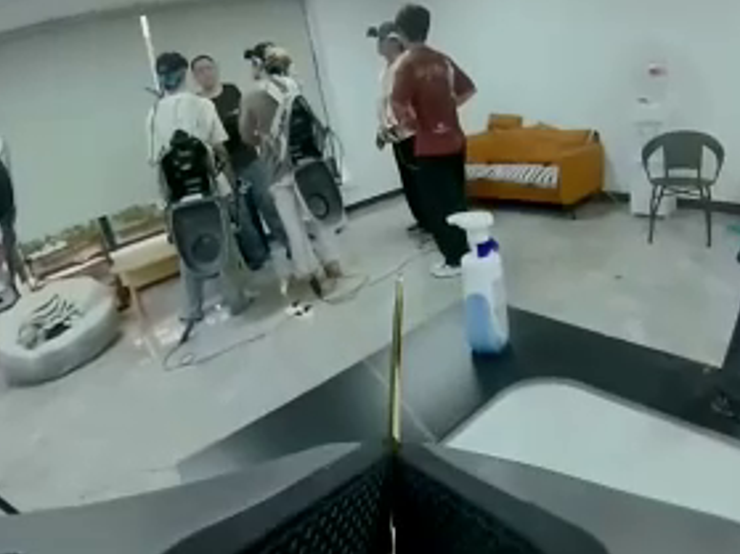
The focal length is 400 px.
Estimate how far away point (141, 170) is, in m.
3.150
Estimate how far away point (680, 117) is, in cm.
253.7
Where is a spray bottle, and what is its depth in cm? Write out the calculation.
Pixel: (484, 284)
Opposite edges: (472, 210), (492, 354)
Size in the image = √((492 − 472)² + (354 − 210)²) = 145 px
True size ≈ 17.5 cm
Distance = focal length × true size ÷ size in the image = 400 × 17.5 ÷ 145 = 48.3 cm
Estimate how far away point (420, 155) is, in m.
2.164
